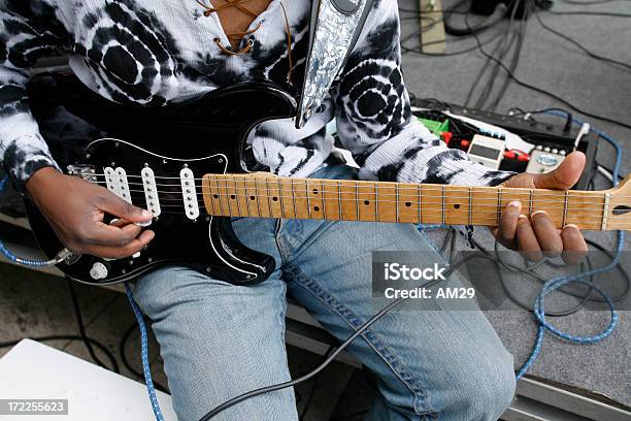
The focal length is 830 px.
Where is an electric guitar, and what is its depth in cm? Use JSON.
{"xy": [231, 186], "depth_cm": 107.7}
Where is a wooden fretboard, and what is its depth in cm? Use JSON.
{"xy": [403, 201], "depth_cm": 104.8}
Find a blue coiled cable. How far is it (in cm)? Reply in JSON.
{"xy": [577, 280], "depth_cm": 139.3}
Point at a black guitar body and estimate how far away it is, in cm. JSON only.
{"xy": [165, 157], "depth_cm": 109.2}
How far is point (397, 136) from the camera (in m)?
1.18
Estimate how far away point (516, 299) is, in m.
1.37
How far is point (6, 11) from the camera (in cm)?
107.5
